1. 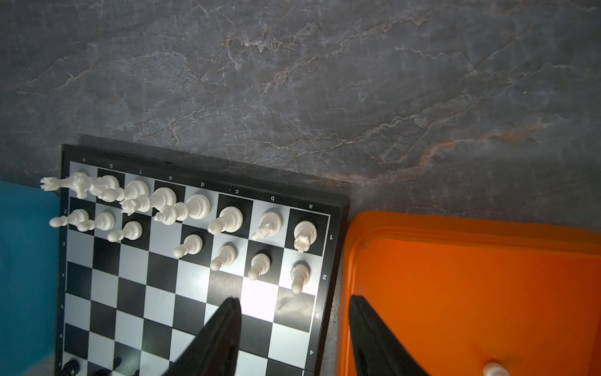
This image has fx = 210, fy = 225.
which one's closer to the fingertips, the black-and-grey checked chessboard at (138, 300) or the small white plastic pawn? the small white plastic pawn
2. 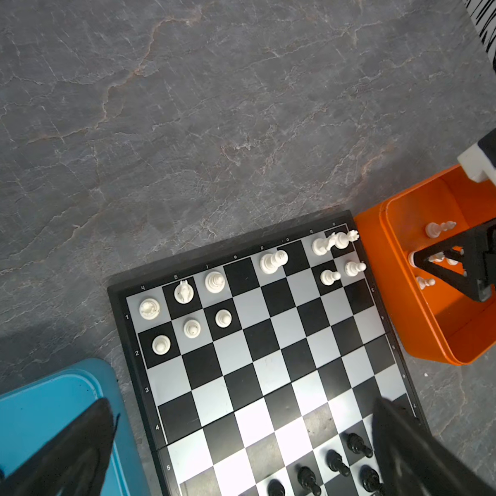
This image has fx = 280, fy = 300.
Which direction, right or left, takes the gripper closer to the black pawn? right
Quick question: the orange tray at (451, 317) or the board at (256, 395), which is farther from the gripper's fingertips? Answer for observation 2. the orange tray
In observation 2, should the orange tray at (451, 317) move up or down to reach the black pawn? down
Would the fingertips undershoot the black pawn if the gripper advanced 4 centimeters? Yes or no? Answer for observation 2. yes
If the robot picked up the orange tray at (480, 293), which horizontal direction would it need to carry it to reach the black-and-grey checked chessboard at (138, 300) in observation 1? left
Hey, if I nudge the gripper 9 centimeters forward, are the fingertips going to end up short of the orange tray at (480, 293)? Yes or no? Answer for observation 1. no
